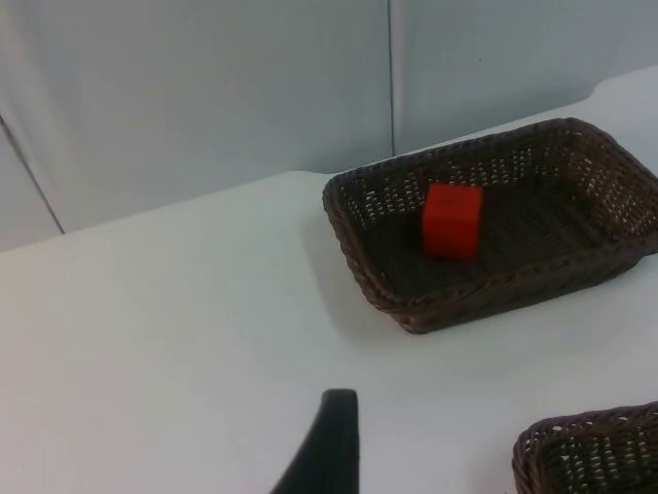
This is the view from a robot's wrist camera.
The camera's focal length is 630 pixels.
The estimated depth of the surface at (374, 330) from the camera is 57.0 cm.
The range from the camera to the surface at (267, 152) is 71.9 cm.
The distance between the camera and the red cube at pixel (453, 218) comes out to 56.2 cm.
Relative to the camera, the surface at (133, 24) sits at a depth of 57.6 cm.
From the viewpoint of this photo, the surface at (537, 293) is 54.9 cm away.
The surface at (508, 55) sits 74.3 cm from the camera.
